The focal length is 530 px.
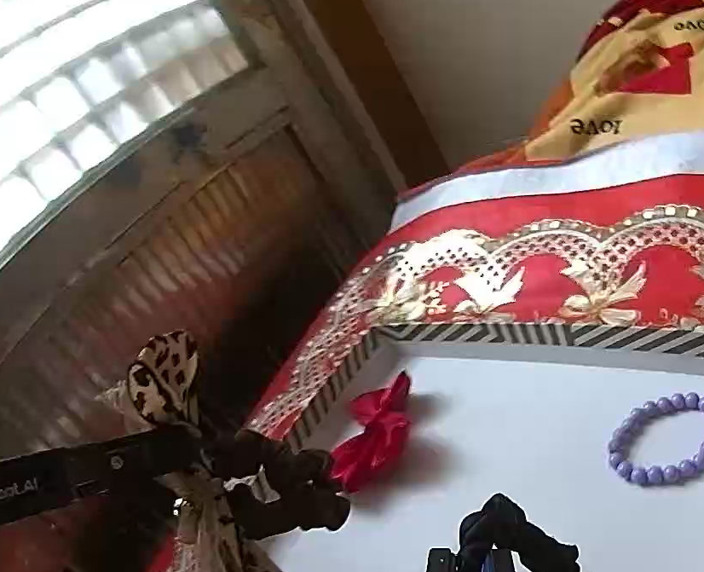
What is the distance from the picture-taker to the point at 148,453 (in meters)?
0.19

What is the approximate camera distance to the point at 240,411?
0.66 meters

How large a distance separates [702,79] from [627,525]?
17.73 inches

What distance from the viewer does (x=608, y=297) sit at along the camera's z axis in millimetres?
381

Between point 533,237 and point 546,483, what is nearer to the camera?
point 546,483

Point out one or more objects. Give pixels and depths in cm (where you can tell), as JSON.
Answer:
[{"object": "window", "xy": [25, 41]}, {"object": "leopard bow", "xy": [166, 369], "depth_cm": 21.3}, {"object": "purple bead bracelet", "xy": [666, 438]}]

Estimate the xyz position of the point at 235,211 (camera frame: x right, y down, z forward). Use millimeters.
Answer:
(-156, -104, 690)

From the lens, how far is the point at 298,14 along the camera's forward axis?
76.5 centimetres

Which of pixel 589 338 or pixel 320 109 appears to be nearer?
pixel 589 338

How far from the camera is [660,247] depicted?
1.199ft

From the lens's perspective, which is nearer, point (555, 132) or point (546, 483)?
point (546, 483)

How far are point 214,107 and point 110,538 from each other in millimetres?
541

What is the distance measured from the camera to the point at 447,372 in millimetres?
404

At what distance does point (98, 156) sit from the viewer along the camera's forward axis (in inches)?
22.06

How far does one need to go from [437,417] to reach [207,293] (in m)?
0.39

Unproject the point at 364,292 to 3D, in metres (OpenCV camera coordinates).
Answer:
(0.014, 0.008, 0.588)

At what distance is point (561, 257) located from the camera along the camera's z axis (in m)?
0.42

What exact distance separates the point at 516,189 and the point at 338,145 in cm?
39.0
